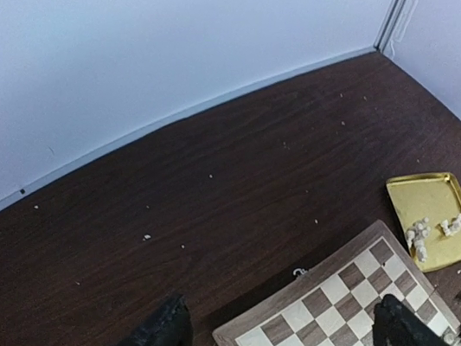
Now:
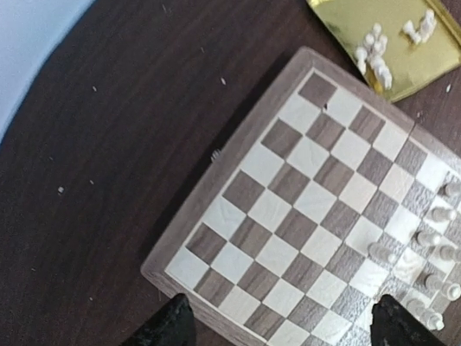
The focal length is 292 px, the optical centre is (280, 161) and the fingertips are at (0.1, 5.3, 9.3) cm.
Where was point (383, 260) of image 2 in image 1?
out of view
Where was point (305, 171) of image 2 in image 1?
[361, 302]
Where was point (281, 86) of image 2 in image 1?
[360, 241]
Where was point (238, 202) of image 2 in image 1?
[311, 309]
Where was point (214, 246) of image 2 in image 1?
[283, 333]
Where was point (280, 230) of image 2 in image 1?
[333, 336]
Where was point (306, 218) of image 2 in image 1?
[352, 333]
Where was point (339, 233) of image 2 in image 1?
out of view
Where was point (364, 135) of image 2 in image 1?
[402, 289]
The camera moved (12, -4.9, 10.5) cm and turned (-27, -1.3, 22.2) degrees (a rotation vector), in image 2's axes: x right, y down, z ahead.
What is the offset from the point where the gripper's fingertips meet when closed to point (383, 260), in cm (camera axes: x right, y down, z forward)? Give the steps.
Match in image 1: out of view, so can't triangulate
Depth by eye ≈ 25.7 cm
Right of the camera ≈ 9.8 cm
Down from the camera ≈ 9.5 cm
From the fingertips = (right, down, depth) - fingertips = (9.8, 9.5, 25.7) - (0.1, 5.3, 9.3) = (9.7, 4.2, 16.4) cm
If I closed now, would that point be between the fingertips? no
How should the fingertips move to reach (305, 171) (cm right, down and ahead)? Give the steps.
Match in image 1: (361, 302)
Lens distortion: too large to triangulate
Depth by eye ≈ 27.1 cm
Right of the camera = (x - centre x) · depth / focal length = (305 - 280) · 27.1 / 292 = 2.3 cm
Down from the camera = (y - centre y) · depth / focal length = (171 - 161) · 27.1 / 292 = 0.9 cm
From the fingertips = (right, down, depth) - fingertips = (2.3, 0.9, 27.1) - (0.1, 5.3, 9.3) = (2.2, -4.4, 17.8) cm
If I closed now, would that point be between the fingertips? no
